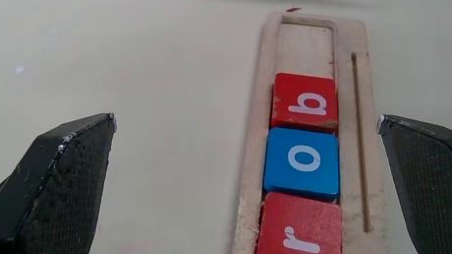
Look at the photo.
> If a lid made to fit the blue tile at 303,158 were put over the wooden tray at 298,43, would it be too small?
yes
> If the wooden tray at 298,43 were pushed a little toward the right edge of the frame, would it get farther from the centre?
yes
> Which way should the camera turn, right or left, for the blue tile at 303,158 to still be visible after whatever is at the centre of the current view has left the frame?
right
> When carrying the blue tile at 303,158 past obstacles, does the arm need more clearance than with the wooden tray at 298,43?
no
